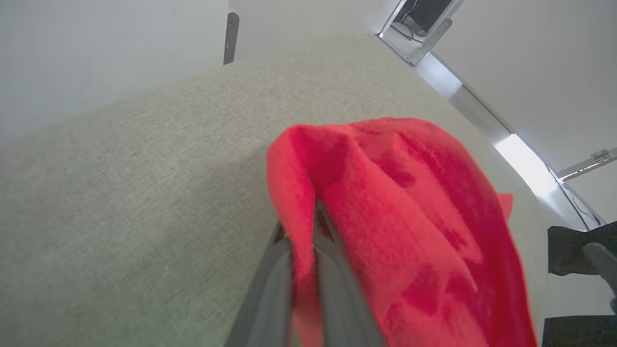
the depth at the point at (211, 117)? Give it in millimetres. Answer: 231 mm.
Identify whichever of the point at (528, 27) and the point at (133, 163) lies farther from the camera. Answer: The point at (528, 27).
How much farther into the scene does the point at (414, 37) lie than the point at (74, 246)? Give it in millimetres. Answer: 1194 mm.
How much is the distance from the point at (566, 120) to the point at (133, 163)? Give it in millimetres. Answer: 1609 mm.
